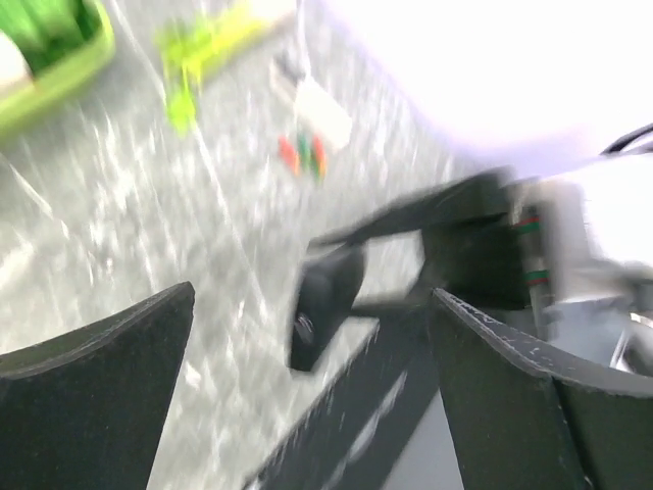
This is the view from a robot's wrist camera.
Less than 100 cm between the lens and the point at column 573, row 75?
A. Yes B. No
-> A. Yes
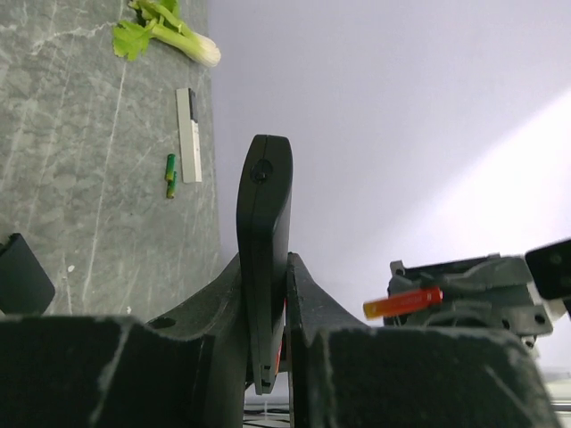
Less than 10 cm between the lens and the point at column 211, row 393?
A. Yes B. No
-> A. Yes
